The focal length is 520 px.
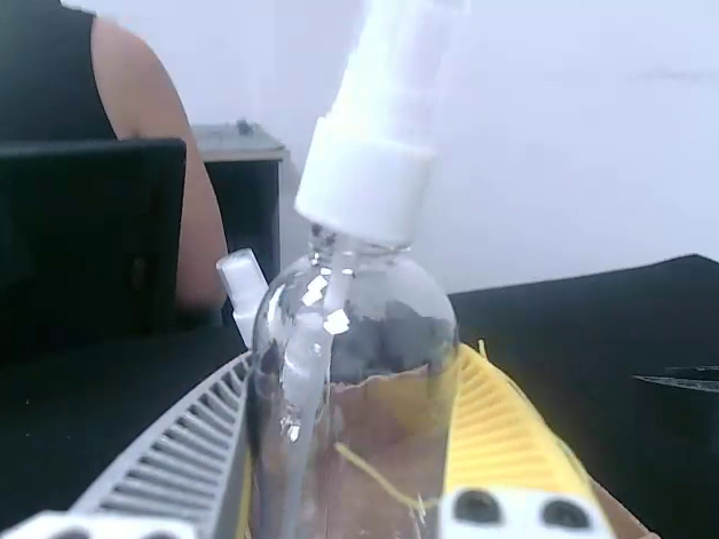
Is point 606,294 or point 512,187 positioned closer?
point 606,294

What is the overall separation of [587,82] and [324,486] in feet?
3.09

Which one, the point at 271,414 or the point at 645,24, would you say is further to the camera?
the point at 645,24

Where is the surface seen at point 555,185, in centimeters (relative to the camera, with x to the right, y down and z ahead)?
(36.1, -15.4, 95.6)

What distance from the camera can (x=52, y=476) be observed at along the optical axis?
344mm

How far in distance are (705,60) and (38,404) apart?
89.8 cm

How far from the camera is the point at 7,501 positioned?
0.32m

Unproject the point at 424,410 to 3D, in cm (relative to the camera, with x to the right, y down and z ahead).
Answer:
(1.2, 2.7, 9.9)

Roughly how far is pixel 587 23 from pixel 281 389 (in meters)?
0.98

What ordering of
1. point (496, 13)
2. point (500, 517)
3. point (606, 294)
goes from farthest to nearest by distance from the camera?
1. point (496, 13)
2. point (606, 294)
3. point (500, 517)

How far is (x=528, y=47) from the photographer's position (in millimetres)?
987

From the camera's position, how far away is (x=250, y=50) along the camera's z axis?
70.92 inches

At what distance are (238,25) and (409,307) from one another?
192.2cm

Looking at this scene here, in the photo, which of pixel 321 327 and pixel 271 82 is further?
pixel 271 82

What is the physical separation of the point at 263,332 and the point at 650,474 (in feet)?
1.16

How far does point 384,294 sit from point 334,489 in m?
0.04

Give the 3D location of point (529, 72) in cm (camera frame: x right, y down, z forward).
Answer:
(32.3, -37.5, 98.9)

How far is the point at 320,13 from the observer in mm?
1537

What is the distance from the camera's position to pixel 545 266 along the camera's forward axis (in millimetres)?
1003

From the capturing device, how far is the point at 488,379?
4.27 inches

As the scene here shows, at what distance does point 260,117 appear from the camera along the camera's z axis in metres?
1.90

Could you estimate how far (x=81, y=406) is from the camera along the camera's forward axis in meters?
0.42

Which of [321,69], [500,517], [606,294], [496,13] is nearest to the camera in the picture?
[500,517]
